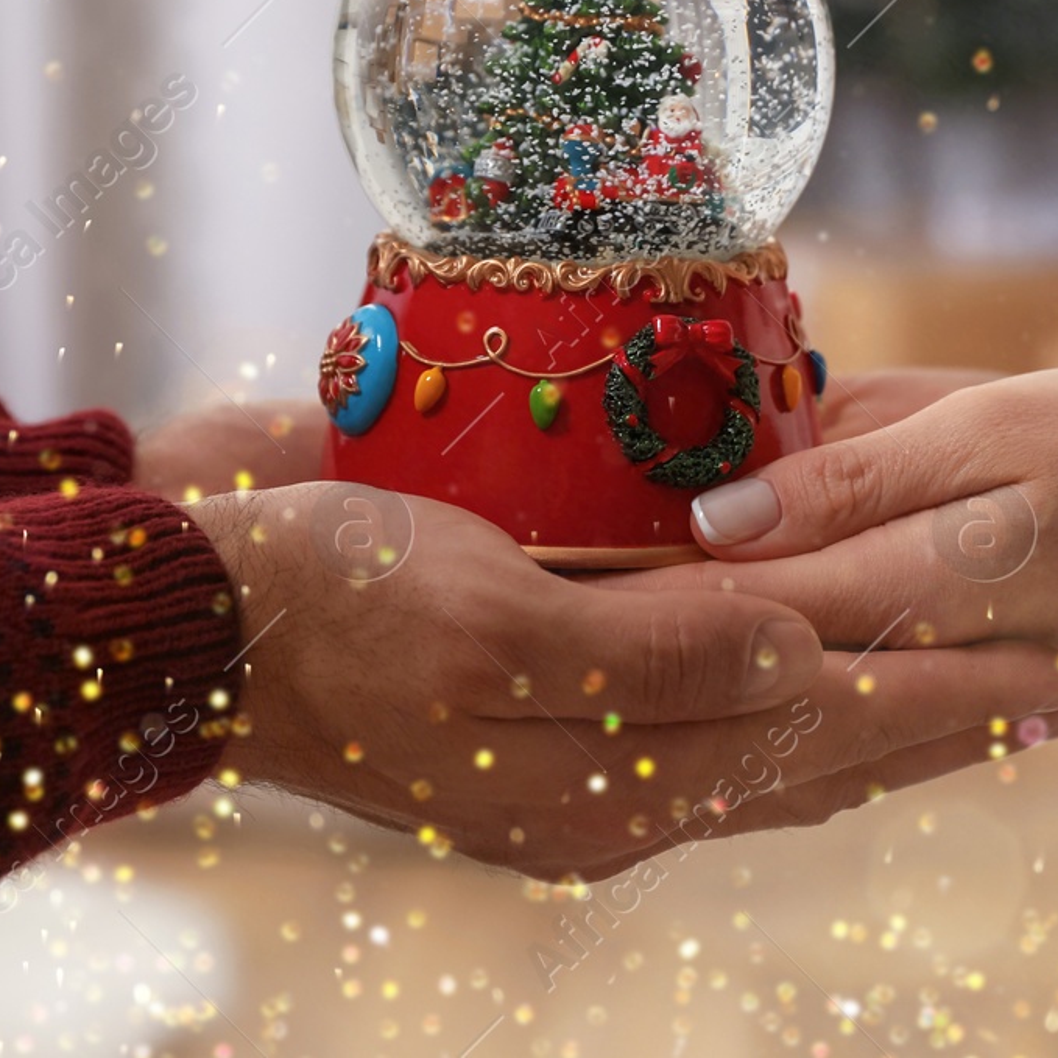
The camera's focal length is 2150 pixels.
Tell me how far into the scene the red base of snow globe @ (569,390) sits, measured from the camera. 42.1 centimeters
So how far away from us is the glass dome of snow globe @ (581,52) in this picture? 42.1 centimeters
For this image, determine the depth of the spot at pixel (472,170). 43.3 centimeters
